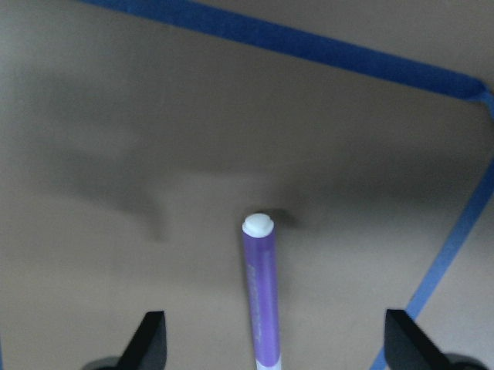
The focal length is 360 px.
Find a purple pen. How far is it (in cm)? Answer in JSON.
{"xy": [258, 227], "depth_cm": 17.1}
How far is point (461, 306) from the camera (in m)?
0.21
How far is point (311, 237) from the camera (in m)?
0.18
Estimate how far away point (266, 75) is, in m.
0.15
